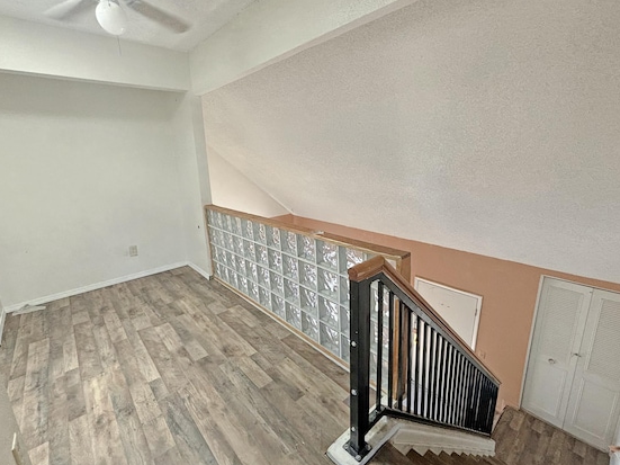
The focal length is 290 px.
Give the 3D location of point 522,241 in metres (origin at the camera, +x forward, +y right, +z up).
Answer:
(2.98, 2.10, -0.08)

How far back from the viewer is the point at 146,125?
3432mm

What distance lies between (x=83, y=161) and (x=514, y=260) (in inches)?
195

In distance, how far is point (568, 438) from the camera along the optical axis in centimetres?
380

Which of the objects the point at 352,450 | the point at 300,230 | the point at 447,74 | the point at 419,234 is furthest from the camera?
the point at 419,234

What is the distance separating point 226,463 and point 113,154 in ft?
10.8

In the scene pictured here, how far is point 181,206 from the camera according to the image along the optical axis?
3850 millimetres

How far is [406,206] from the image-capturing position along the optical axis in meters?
3.39

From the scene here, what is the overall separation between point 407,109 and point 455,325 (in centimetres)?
372

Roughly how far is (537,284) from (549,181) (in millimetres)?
2216

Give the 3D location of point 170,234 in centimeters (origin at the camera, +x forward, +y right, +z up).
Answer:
(385, -186, -2)

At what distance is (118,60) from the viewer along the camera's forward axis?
102 inches

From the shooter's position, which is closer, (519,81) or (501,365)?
(519,81)

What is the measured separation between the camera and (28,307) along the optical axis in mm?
2945

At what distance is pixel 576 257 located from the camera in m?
2.82

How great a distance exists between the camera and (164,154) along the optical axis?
11.9 ft

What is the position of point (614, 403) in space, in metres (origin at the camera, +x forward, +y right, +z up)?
(3.49, 3.47, -1.94)

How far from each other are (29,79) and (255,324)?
124 inches

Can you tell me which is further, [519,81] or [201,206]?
[201,206]

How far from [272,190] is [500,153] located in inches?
157

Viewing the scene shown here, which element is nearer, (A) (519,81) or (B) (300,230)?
(A) (519,81)

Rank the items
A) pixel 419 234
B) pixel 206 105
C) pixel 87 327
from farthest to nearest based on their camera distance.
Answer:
pixel 419 234 > pixel 206 105 > pixel 87 327

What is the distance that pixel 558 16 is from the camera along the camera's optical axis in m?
1.22
